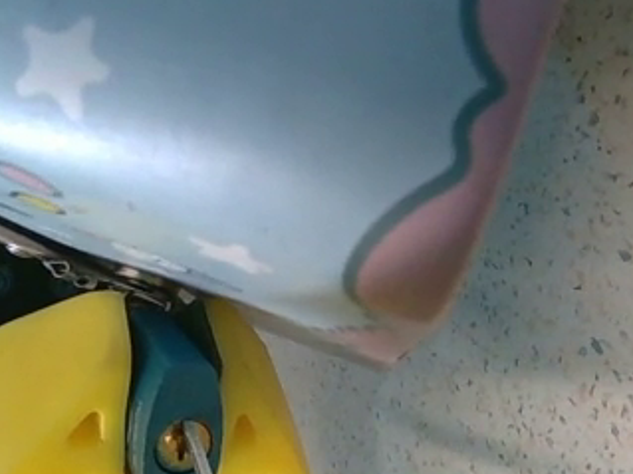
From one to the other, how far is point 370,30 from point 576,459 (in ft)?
0.647

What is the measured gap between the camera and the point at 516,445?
0.246 m

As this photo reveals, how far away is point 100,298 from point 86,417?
1.8 cm

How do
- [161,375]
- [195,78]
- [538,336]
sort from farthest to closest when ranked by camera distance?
[538,336] → [161,375] → [195,78]

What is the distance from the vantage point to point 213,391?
0.356ft

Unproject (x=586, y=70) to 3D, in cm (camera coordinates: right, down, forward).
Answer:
(6.7, -4.2, 20.4)

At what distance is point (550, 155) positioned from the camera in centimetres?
22.0

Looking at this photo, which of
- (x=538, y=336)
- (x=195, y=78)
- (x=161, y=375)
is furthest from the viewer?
(x=538, y=336)

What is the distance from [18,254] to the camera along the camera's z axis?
187 millimetres

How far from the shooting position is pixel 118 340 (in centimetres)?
10.9

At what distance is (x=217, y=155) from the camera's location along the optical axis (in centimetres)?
5.4

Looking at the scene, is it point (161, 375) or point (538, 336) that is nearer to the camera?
point (161, 375)

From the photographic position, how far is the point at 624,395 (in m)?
0.201

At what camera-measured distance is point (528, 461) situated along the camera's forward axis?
24.0cm

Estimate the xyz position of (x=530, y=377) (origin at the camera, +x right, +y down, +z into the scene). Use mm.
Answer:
(63, 42, 237)

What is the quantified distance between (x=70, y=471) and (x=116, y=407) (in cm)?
1.2

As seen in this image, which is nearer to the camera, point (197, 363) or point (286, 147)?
point (286, 147)

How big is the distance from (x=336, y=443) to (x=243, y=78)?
14.34 inches

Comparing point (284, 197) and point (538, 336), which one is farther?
point (538, 336)

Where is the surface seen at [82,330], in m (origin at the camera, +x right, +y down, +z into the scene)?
(-0.035, 0.014, 0.113)

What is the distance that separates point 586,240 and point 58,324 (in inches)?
5.66

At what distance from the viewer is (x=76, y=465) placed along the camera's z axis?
10.7cm

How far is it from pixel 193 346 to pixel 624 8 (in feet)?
0.453
